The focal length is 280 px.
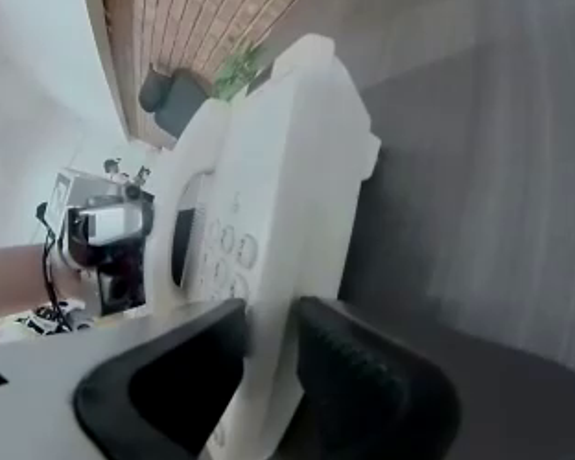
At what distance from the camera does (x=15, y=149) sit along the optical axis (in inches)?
120.19

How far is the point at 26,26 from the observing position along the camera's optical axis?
0.973 metres

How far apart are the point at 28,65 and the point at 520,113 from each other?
3491mm

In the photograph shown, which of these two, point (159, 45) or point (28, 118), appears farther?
point (28, 118)

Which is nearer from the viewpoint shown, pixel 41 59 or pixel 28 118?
pixel 41 59

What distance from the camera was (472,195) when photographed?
0.100m

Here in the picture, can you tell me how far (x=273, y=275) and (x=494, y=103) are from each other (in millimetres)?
119

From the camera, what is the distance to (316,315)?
10.1 cm

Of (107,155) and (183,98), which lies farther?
(107,155)

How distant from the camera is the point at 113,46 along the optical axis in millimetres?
1208

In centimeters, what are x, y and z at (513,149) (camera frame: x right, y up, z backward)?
(8.7, 2.6, -8.8)

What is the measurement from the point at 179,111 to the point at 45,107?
3.792 m

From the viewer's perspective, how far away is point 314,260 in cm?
11.9

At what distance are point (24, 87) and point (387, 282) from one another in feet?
15.233

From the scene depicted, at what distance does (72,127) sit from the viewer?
344.6cm

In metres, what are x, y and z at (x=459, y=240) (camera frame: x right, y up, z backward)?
(0.066, -0.006, -0.100)

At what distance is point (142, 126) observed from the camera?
294.9 centimetres

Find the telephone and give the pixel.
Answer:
(273, 181)
